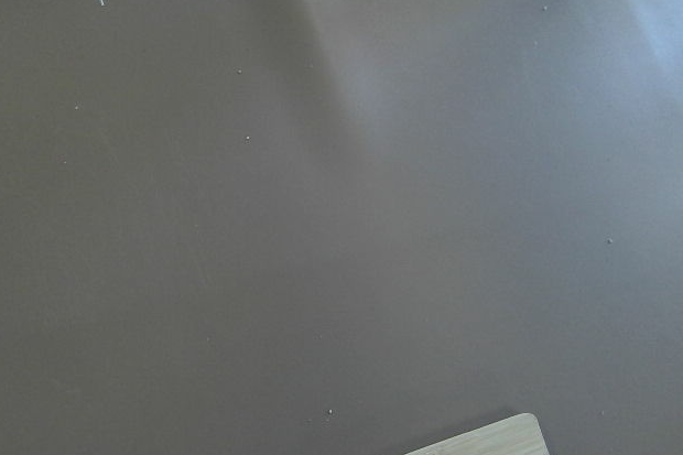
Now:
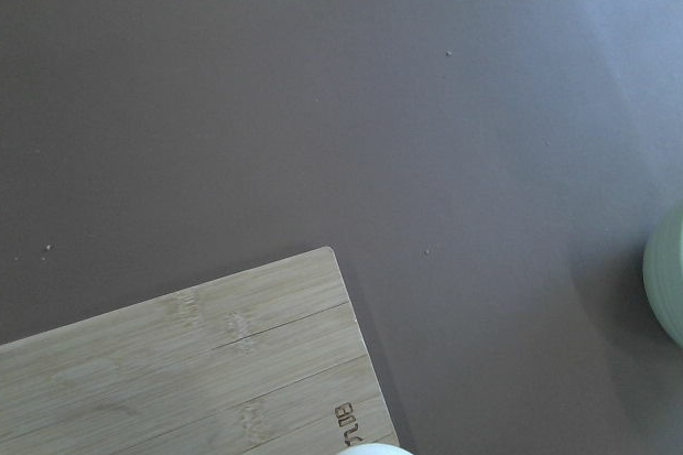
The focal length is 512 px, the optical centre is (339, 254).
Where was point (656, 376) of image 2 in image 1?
out of view
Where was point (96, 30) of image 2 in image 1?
[358, 242]
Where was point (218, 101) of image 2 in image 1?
[442, 293]
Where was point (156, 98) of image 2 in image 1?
[400, 292]
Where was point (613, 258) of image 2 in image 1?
out of view
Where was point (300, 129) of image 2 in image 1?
[501, 312]
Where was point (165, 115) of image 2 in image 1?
[406, 305]
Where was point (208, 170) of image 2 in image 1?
[438, 348]
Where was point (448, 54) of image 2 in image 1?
[610, 243]
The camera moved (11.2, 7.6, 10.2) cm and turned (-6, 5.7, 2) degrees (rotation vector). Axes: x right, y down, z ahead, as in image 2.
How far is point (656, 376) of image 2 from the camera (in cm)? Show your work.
Same point in image 1: out of view, so can't triangulate
Depth ≈ 36.4 cm
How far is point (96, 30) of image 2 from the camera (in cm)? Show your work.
Same point in image 1: (358, 242)
Lens distortion: small
Corrected for the turn = (358, 242) rotated by (6, -5.7, -2) degrees = (306, 188)
Parallax in x = 306 - 96 = 210 px
Pixels from centre = 306 - 339 = -33 px
Depth = (focal length * move right - pixels from centre * move ahead) / parallax = (512 * 11.2 - (-33) * 10.2) / 210 = (5734.4 - (-336.6)) / 210 = 6071 / 210 = 28.9 cm
